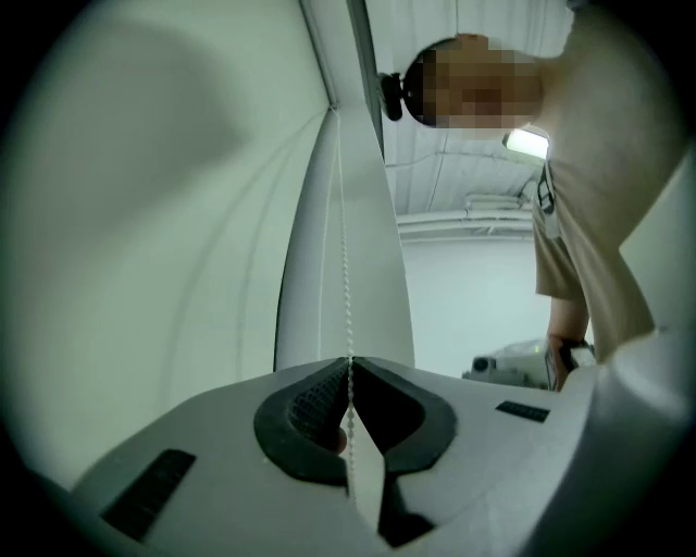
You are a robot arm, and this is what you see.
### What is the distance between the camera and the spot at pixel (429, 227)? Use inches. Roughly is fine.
~66 in

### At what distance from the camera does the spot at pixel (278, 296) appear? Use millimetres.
~299 mm

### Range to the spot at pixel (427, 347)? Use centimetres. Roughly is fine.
~161 cm

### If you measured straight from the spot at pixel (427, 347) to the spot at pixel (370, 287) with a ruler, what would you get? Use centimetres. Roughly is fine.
~173 cm

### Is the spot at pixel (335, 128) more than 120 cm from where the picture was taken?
No

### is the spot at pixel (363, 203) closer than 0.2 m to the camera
No

